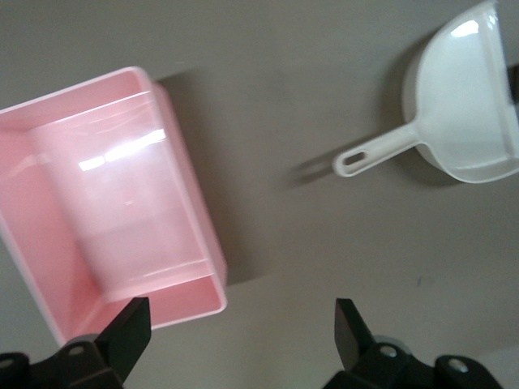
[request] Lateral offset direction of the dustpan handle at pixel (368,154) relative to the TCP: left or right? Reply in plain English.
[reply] With the gripper as reference, the dustpan handle at pixel (368,154) sits to the right.
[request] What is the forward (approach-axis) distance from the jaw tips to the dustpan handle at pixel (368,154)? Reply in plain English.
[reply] Depth-wise, along the approach, the dustpan handle at pixel (368,154) lies in front of the fingers by 25.0 centimetres.
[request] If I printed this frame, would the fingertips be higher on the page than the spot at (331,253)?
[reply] No.
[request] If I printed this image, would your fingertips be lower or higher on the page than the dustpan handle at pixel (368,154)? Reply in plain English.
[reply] The fingertips are lower in the image.
